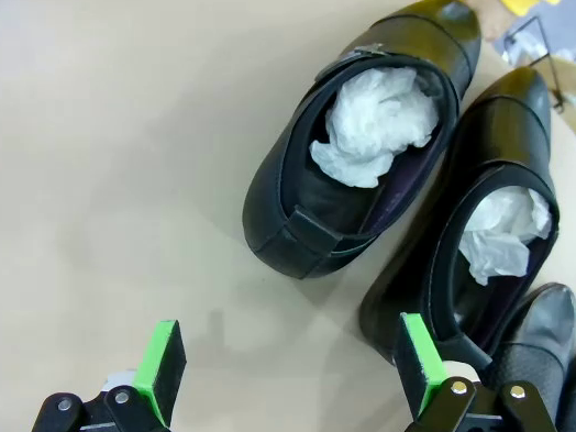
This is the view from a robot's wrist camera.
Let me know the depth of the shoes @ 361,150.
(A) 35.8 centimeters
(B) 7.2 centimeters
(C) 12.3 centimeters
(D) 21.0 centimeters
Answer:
D
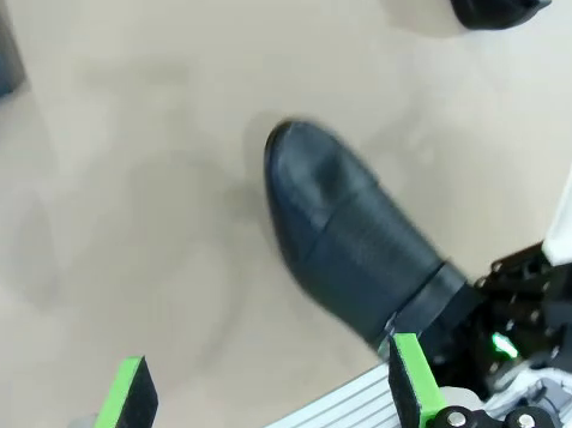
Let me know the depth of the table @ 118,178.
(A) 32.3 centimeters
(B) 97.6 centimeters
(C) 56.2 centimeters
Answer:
A
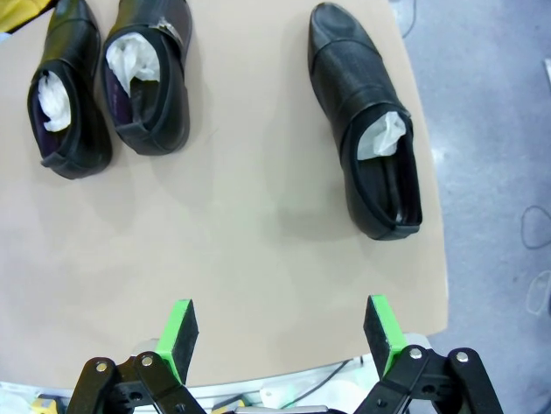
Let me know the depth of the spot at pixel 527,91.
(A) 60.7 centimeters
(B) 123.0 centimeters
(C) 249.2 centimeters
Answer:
B
